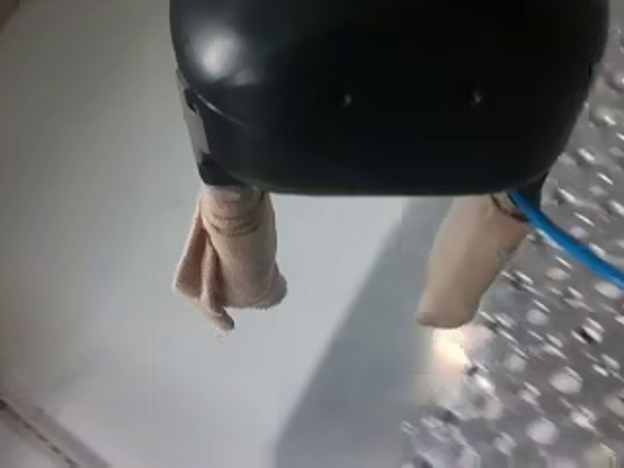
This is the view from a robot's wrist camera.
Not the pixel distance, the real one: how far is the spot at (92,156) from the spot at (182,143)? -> 0.9 ft
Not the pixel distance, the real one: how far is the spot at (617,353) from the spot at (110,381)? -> 3.8 ft
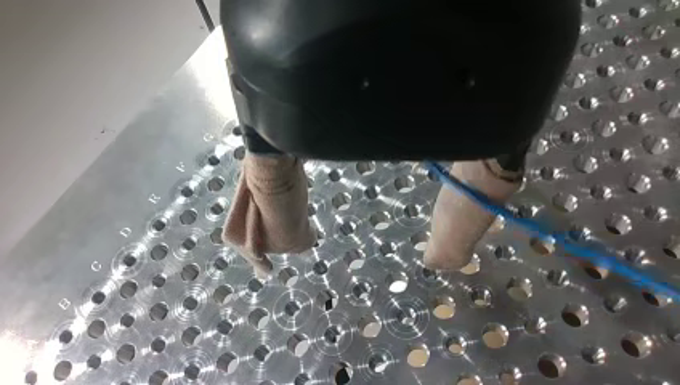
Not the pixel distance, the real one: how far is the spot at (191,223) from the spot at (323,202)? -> 0.2 ft
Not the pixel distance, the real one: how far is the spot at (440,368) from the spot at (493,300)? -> 0.1 ft
